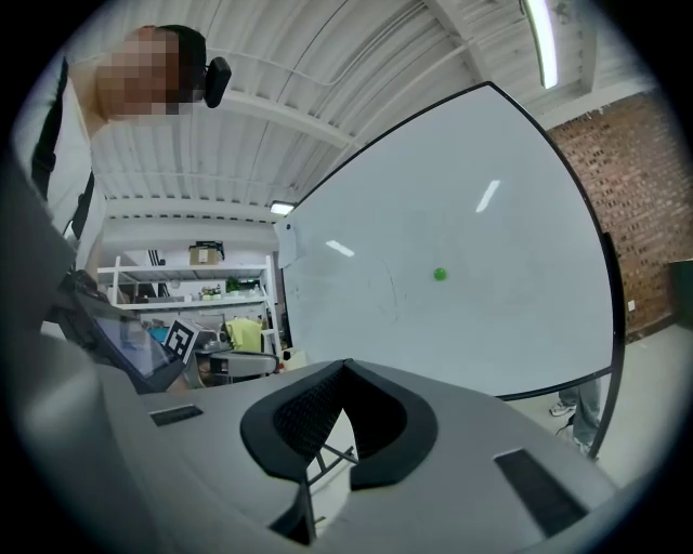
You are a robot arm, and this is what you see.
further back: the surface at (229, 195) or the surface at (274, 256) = the surface at (274, 256)
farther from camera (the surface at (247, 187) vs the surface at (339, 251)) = the surface at (247, 187)
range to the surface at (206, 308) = 1.84m
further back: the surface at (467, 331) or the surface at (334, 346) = the surface at (334, 346)
